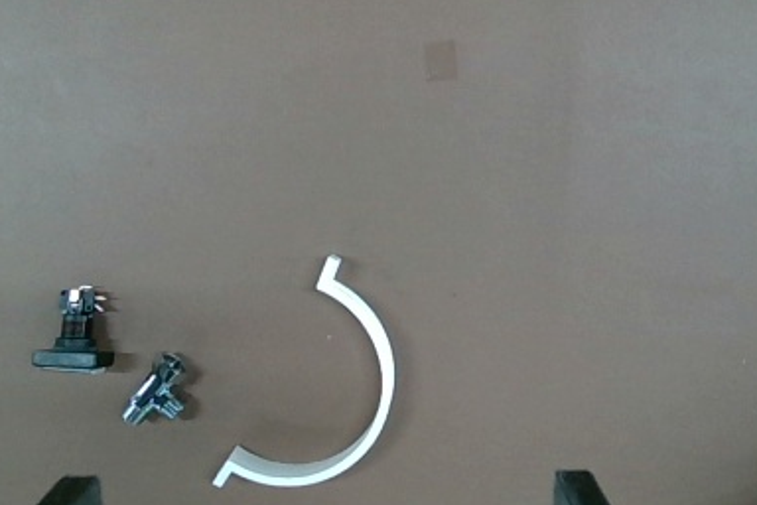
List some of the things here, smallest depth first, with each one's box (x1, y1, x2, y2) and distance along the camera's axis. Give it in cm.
silver metal connector: [122, 355, 185, 426]; 57.9 cm
white curved plastic part: [213, 254, 394, 487]; 58.0 cm

